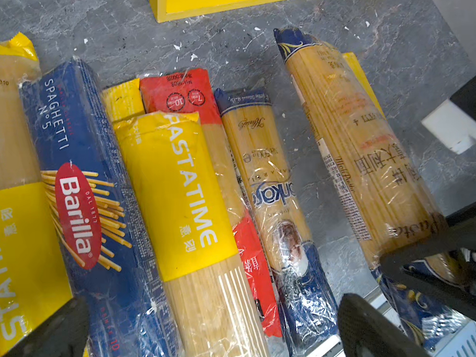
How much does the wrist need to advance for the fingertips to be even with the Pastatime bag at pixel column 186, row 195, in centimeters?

14.2

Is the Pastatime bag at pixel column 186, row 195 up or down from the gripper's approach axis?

down

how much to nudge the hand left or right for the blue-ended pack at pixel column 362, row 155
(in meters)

0.131 to the right

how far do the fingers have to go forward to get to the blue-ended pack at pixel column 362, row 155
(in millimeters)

143

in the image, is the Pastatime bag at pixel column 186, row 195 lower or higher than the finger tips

higher

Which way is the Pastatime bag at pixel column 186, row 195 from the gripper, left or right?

left

